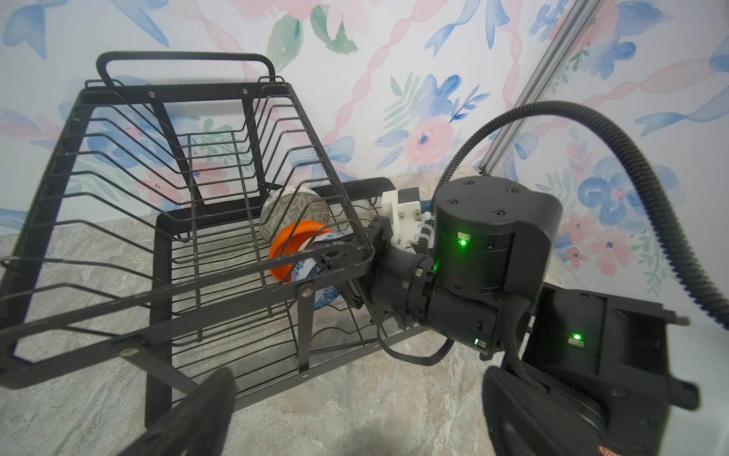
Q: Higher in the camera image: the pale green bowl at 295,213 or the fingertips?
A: The pale green bowl at 295,213 is higher in the camera image.
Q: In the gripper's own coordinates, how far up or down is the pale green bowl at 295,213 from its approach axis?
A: It's 6 centimetres down.
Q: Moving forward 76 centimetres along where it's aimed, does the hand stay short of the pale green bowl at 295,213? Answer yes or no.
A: no
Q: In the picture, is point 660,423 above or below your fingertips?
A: In the picture, point 660,423 is below the fingertips.
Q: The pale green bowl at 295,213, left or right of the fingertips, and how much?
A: My estimate is 9 centimetres left.
